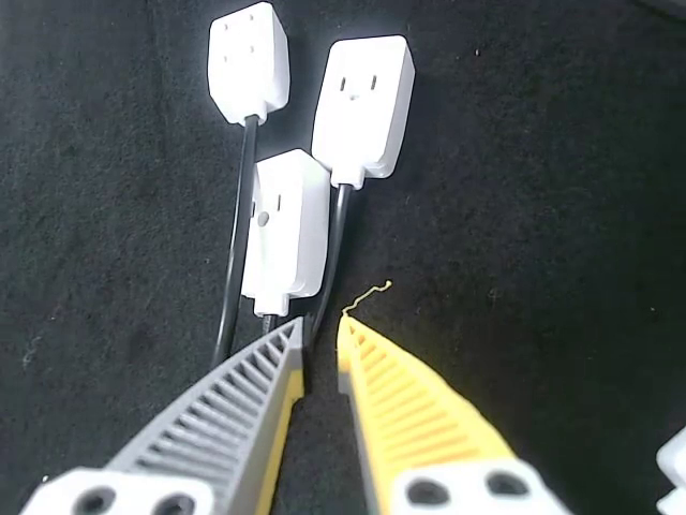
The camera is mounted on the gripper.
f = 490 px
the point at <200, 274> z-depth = 19.0 cm.
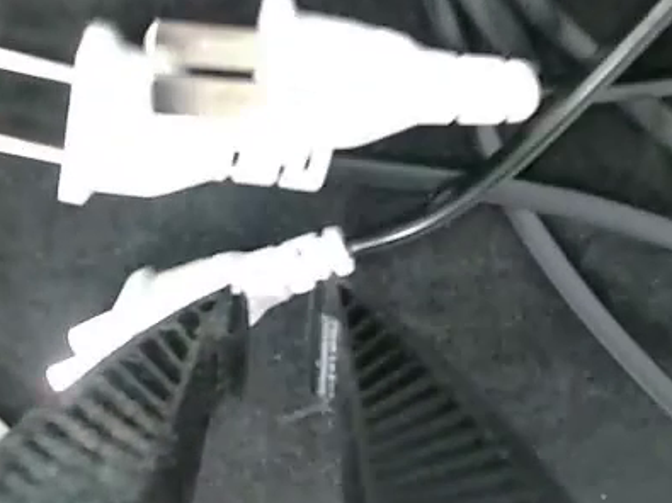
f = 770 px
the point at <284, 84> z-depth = 9.9 cm.
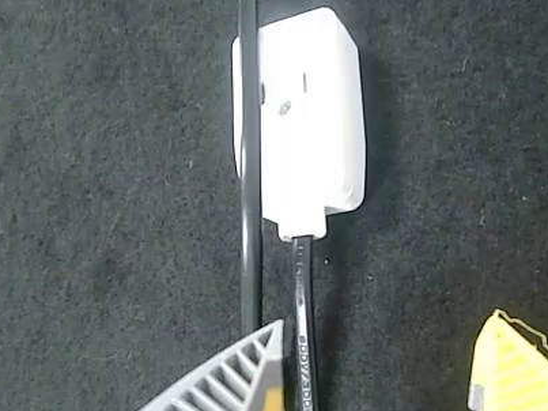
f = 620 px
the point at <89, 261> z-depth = 19.5 cm.
